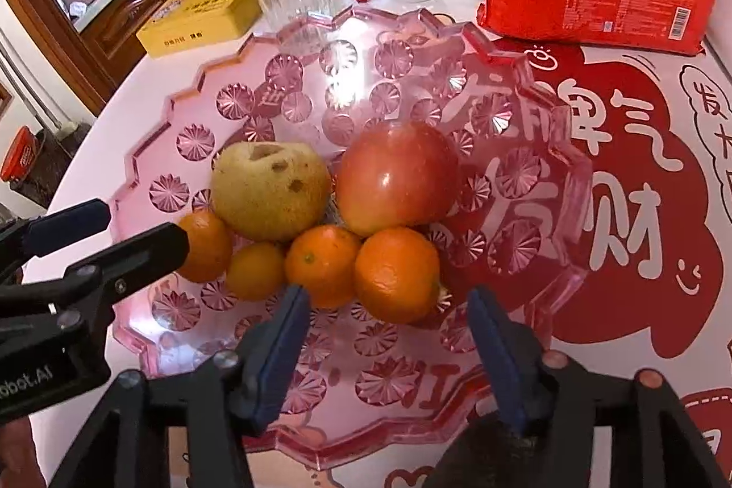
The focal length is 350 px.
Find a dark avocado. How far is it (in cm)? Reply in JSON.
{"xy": [470, 475], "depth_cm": 10.9}
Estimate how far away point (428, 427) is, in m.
0.102
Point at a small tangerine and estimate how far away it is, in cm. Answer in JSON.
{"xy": [256, 271], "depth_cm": 17.4}
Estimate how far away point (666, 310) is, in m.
0.163
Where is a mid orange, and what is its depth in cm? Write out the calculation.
Location: (324, 265)
Endpoints: (316, 307), (326, 224)
Size in the image = √((326 - 316)² + (307 - 224)²) = 84 px
Physical size ≈ 4.3 cm
Distance = focal length · physical size / size in the image = 350 · 4.3 / 84 = 17.9 cm
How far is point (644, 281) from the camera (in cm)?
17.5
